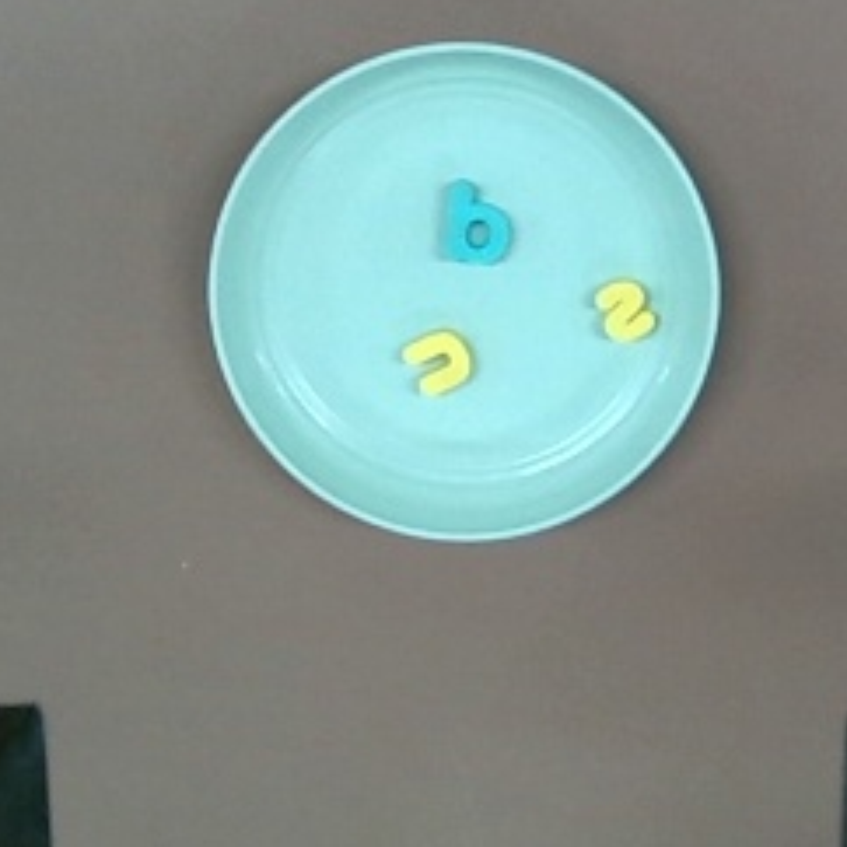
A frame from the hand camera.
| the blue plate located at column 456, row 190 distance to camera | 53.8cm |
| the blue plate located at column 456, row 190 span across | 19.8cm |
